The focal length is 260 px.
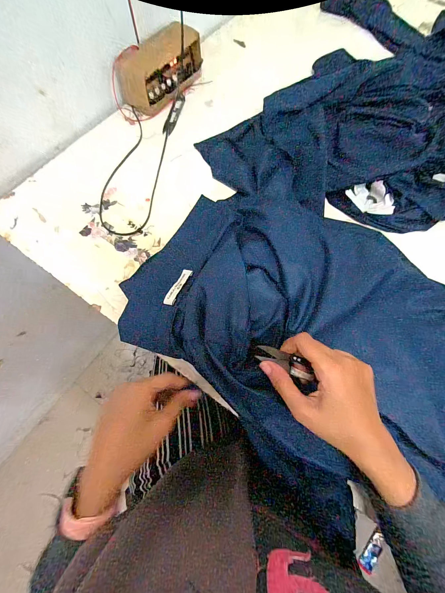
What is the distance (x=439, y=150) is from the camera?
0.488 meters

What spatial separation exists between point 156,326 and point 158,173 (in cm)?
32.2

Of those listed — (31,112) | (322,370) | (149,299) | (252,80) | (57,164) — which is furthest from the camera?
(252,80)

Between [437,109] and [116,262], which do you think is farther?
[437,109]

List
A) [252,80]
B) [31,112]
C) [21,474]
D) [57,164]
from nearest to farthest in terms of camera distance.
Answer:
[31,112]
[57,164]
[252,80]
[21,474]

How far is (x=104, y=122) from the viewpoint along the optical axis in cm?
54.3

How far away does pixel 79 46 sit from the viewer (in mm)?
446

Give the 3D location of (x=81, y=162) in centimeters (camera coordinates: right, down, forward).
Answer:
(-27.7, -26.2, 50.8)

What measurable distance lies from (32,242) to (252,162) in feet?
1.358

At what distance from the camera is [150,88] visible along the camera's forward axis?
0.526 meters

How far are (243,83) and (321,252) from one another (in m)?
0.479

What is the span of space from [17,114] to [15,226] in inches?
7.37

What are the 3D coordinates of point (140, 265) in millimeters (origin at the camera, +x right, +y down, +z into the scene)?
(-137, -53, 436)

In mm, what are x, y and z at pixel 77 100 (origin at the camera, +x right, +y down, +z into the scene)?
(-275, -371, 491)

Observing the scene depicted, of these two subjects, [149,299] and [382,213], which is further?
[382,213]

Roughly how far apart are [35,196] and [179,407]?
18.09 inches

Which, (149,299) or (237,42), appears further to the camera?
(237,42)

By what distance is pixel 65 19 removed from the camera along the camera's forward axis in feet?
1.359

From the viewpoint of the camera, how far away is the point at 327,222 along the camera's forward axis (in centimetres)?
41.9

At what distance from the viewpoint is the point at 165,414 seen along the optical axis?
0.934 feet

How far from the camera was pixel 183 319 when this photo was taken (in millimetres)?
340

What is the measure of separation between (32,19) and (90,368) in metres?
1.014

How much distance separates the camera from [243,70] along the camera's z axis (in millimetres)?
606
